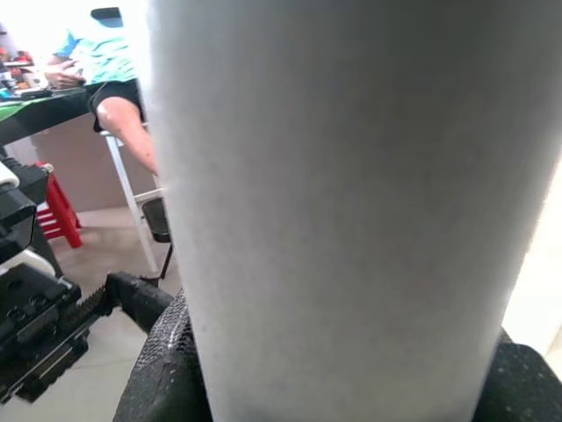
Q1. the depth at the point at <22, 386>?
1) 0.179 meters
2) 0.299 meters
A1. 1

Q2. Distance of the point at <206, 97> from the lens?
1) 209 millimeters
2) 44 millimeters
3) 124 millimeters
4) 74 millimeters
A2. 2

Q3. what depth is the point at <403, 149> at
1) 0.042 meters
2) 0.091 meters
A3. 1

